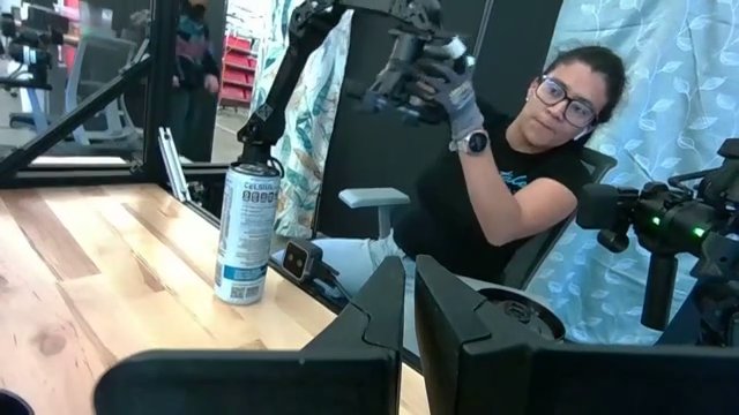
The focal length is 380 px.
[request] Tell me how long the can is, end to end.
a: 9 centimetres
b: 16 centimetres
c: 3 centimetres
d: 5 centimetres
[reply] b
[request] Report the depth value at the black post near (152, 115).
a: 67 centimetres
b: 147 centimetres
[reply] a
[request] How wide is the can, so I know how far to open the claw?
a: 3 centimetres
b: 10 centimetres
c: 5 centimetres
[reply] c
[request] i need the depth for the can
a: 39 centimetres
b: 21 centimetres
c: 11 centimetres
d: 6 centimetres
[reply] a
